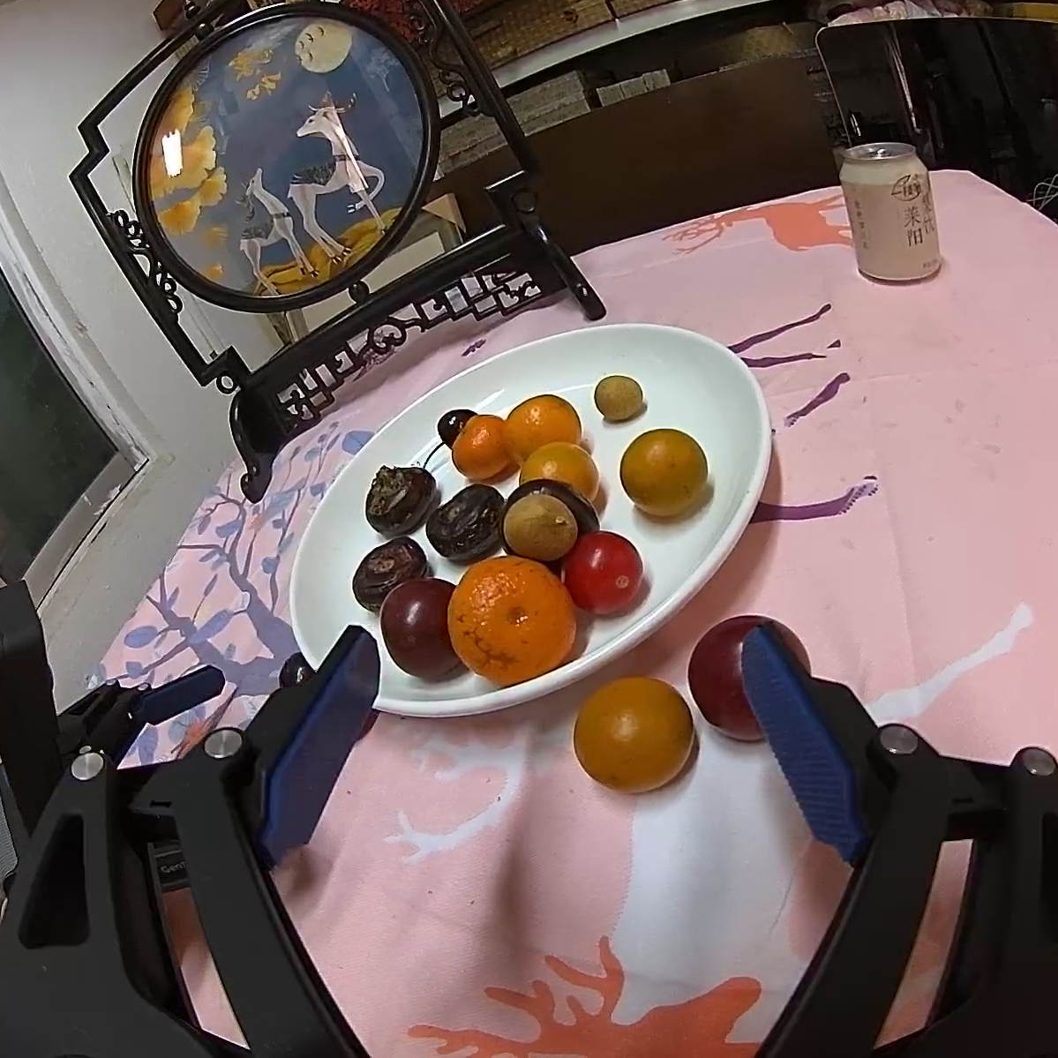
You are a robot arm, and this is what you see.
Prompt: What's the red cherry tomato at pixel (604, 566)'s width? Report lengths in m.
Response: Best guess: 0.028 m.

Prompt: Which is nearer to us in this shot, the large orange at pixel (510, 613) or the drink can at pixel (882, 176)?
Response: Going with the large orange.

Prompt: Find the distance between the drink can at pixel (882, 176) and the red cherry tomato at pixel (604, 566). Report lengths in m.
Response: My estimate is 0.293 m.

